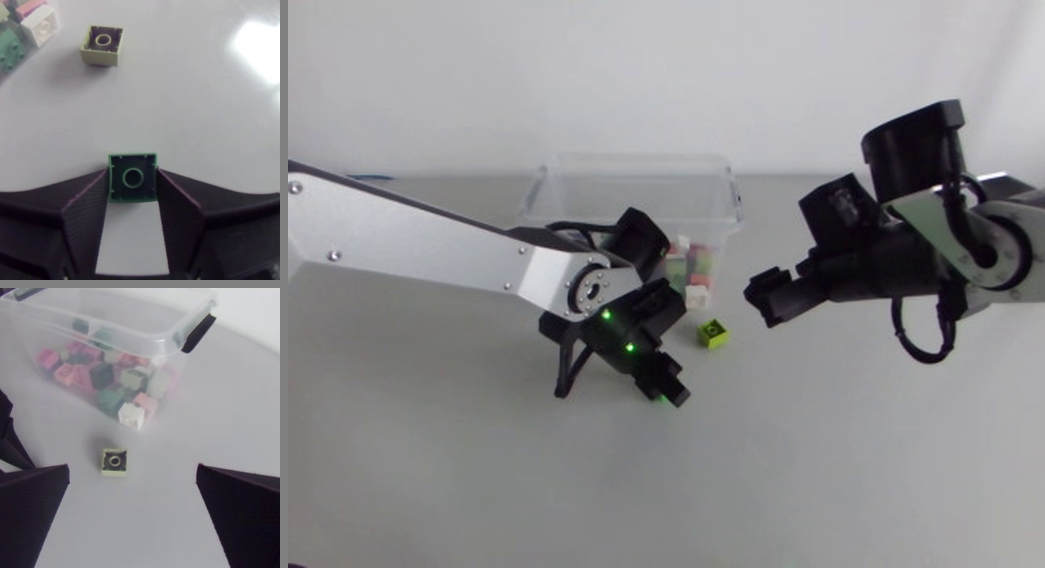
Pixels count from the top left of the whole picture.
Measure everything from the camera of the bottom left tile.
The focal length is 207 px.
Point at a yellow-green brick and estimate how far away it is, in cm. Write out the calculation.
Position in the image: (116, 461)
Edges: (101, 462), (126, 462)
Apparent size = 126 − 101 = 25 px
Real size ≈ 3.3 cm
Distance = focal length × real size ÷ apparent size = 207 × 3.3 ÷ 25 = 27.3 cm
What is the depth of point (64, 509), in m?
0.234
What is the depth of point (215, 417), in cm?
32.8
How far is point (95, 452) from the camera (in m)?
0.285
